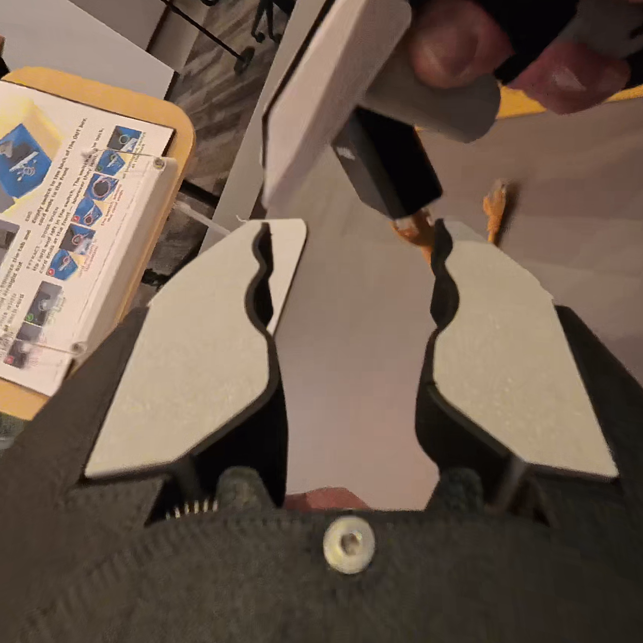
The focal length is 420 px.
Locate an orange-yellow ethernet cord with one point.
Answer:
(412, 232)

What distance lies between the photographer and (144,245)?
1.389 feet

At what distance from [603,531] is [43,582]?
69mm

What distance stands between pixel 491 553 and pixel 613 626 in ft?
0.041

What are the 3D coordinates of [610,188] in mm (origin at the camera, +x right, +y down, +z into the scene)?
(194, -91, 251)

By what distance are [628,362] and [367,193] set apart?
19.4 centimetres

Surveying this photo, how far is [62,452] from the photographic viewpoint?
2.77 inches

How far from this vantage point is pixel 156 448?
70 mm

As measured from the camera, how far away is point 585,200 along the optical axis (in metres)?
0.261

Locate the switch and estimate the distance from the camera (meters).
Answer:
(386,173), 0.127 meters

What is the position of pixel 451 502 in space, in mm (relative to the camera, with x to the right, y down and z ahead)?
(18, 23, 59)

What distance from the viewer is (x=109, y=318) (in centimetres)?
41.8

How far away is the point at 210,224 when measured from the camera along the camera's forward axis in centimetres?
51.3

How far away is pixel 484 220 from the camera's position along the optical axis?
0.318m

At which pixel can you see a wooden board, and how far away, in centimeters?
(180, 134), 43.0 centimeters

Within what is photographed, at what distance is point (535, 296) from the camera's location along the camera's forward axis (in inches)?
3.49
